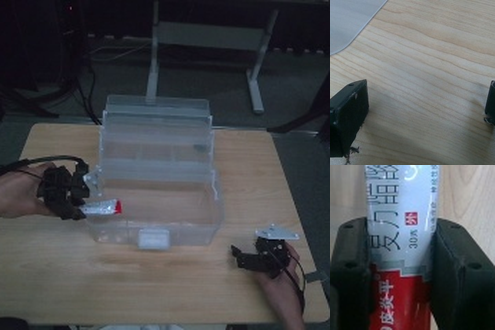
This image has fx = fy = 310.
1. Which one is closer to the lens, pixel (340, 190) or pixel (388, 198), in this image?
pixel (388, 198)
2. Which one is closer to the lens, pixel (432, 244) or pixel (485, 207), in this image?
pixel (432, 244)
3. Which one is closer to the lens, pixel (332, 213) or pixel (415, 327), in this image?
pixel (415, 327)
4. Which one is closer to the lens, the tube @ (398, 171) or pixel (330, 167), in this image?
tube @ (398, 171)
